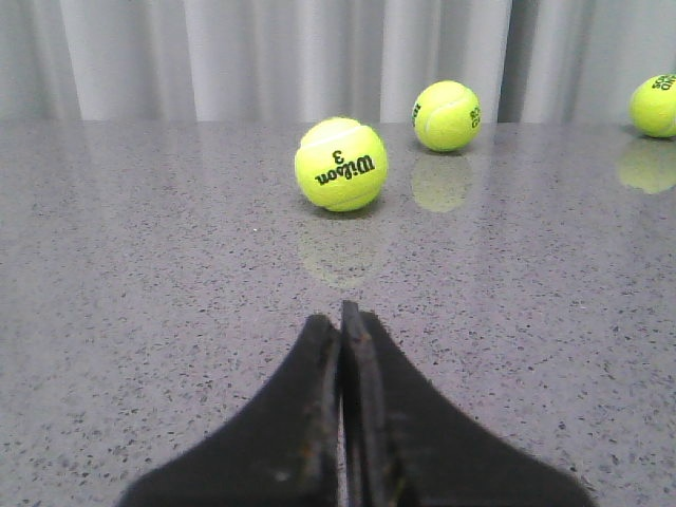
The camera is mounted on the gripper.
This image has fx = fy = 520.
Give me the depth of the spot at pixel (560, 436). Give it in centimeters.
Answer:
Approximately 19.5 cm.
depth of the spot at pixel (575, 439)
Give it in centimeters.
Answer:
Approximately 19.4 cm.
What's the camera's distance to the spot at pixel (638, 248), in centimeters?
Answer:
Approximately 33.0 cm.
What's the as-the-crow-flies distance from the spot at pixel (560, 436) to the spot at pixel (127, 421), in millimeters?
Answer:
Approximately 166 mm.
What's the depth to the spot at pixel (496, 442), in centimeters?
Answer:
Approximately 6.7 cm.
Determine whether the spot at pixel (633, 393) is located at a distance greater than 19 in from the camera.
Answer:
No.
